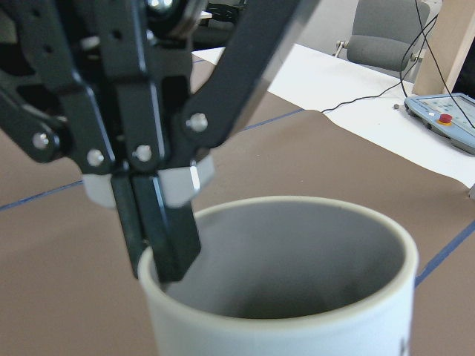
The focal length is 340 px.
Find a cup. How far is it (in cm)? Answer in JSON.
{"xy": [294, 276], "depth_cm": 15.2}
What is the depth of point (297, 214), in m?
0.147
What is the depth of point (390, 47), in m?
2.119
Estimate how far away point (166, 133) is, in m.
0.106
